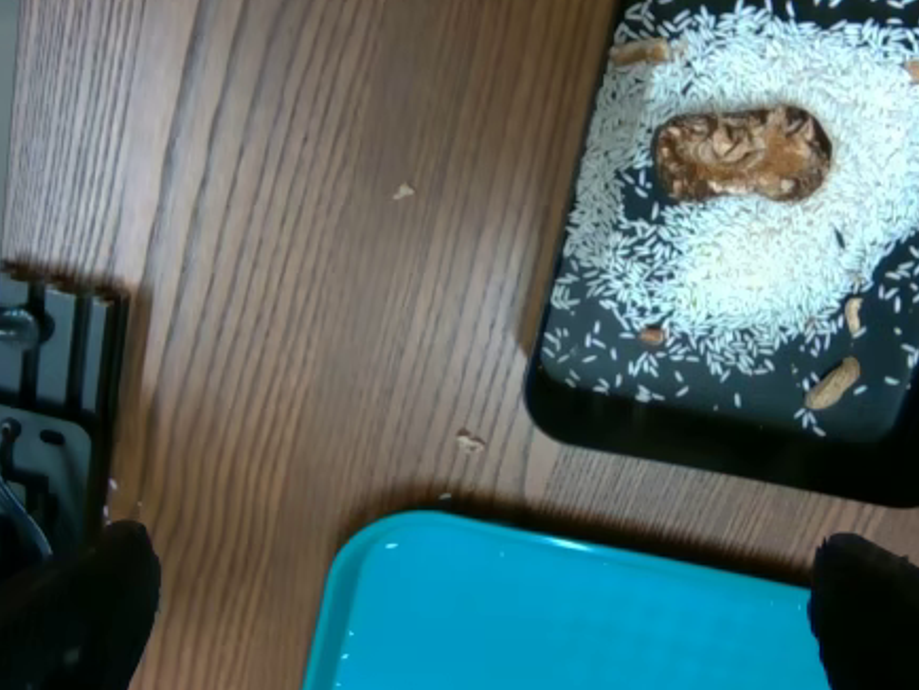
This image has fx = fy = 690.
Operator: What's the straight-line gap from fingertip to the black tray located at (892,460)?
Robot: about 28.1cm
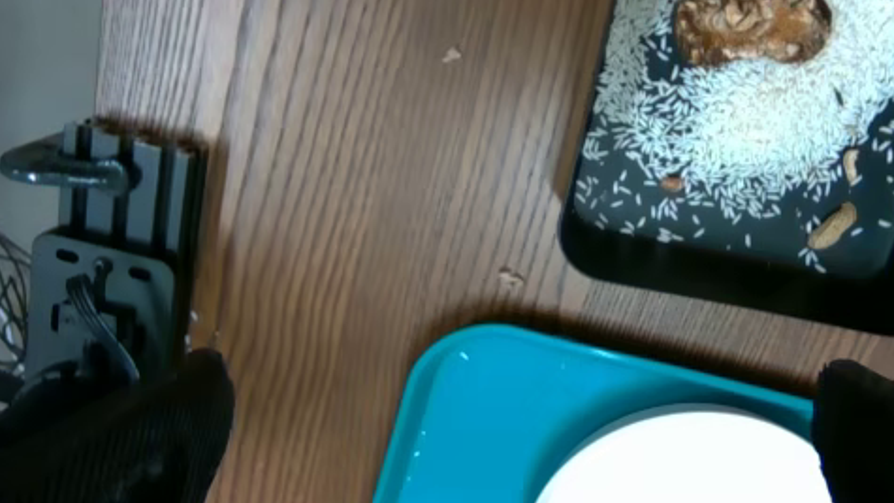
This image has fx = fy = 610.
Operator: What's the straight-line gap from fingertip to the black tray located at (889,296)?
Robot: about 28.1cm
